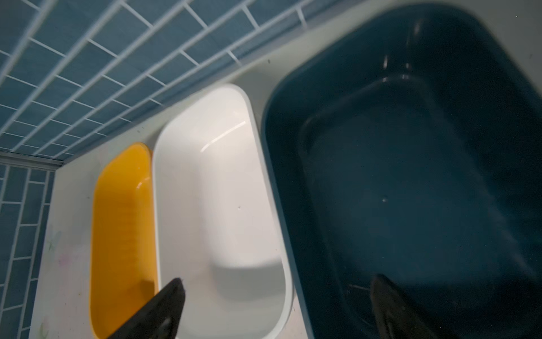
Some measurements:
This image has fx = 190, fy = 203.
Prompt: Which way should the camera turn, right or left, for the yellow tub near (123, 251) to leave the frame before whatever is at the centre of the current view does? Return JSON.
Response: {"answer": "right"}

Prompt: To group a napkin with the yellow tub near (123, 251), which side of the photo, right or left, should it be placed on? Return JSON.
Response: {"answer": "left"}

